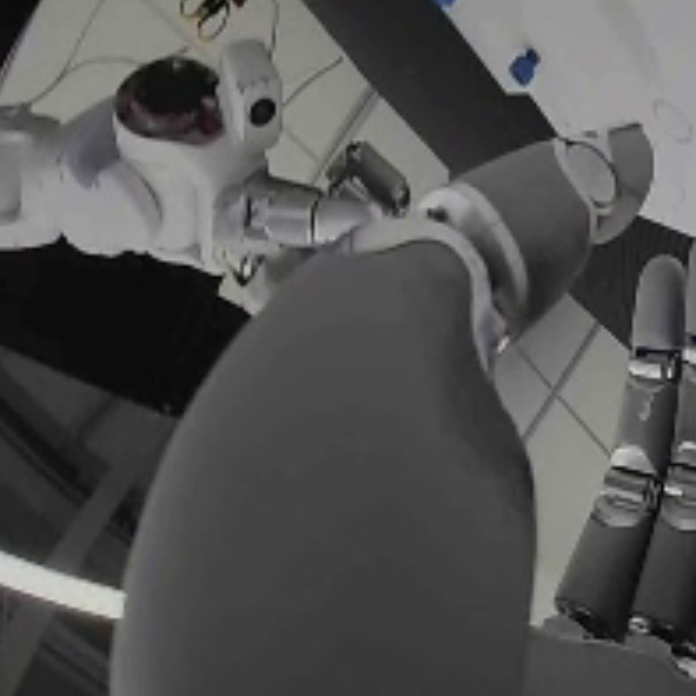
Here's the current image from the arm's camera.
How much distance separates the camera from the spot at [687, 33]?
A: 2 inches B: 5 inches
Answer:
B
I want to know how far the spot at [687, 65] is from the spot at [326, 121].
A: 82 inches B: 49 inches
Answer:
A
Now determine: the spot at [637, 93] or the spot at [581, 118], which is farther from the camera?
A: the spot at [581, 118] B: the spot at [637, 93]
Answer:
A
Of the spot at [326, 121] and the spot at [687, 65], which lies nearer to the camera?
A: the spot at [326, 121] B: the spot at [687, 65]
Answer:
B
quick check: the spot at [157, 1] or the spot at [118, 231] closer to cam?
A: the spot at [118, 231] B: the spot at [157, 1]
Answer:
A
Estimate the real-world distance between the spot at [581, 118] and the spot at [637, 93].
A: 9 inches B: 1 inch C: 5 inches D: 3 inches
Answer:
D
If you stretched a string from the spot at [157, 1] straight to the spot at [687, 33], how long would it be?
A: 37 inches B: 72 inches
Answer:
B
